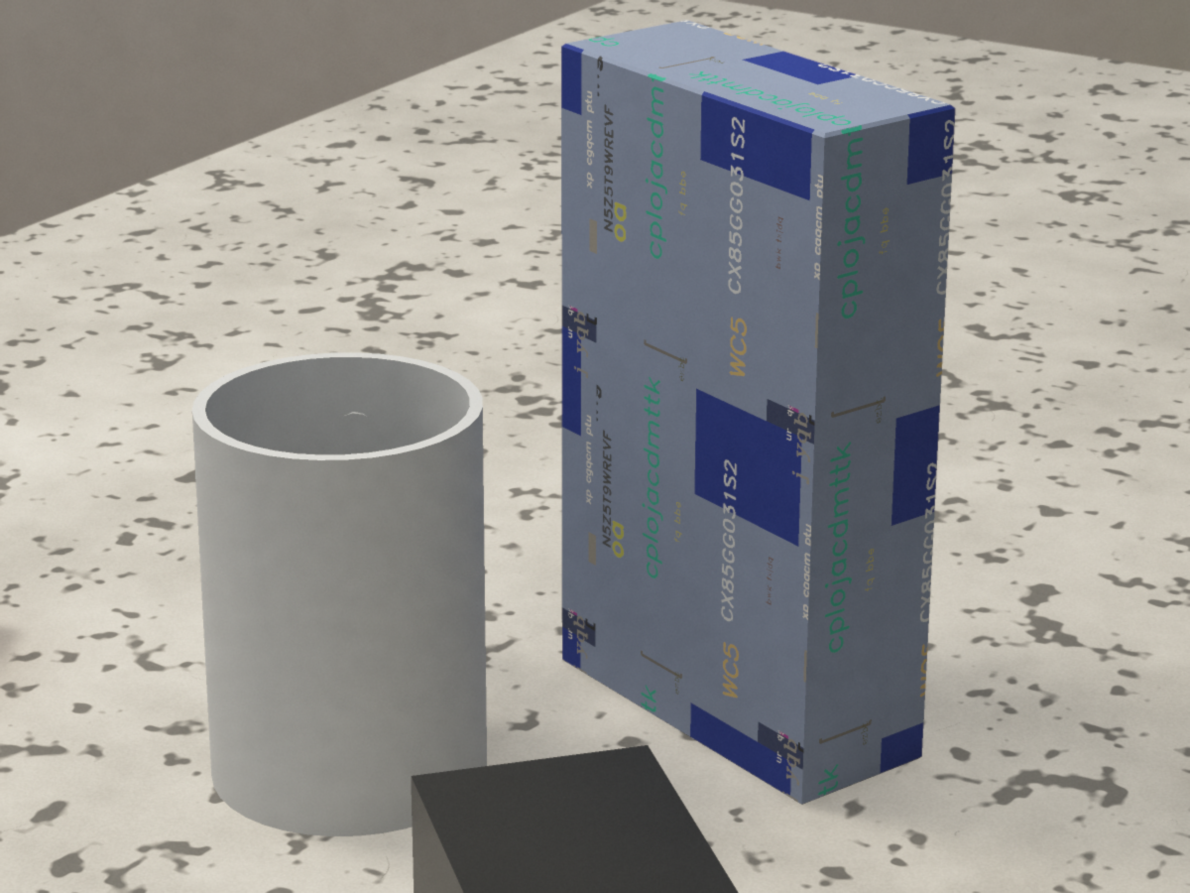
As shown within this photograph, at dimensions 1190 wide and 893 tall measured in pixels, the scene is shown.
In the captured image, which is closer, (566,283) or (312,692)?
(312,692)

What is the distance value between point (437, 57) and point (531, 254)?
99.51 inches

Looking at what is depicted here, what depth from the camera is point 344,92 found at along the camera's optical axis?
359.1cm

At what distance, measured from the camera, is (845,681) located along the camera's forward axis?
0.70m

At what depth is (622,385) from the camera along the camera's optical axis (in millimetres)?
723

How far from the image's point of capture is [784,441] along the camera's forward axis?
677 millimetres

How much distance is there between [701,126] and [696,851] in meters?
0.19

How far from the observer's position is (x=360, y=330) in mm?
1005

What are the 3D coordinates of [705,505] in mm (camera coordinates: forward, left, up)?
(707, -27, -14)

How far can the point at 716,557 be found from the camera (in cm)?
70.8

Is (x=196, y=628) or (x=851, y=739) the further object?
(x=196, y=628)

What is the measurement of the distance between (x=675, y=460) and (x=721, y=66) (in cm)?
9.5

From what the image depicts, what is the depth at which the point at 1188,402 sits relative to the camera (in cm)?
94.7

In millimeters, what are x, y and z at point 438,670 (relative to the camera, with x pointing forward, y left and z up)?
(685, 36, -52)

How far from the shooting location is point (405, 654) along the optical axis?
677 mm

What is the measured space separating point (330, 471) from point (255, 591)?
0.122 ft

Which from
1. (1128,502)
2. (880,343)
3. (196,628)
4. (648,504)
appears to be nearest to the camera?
(880,343)
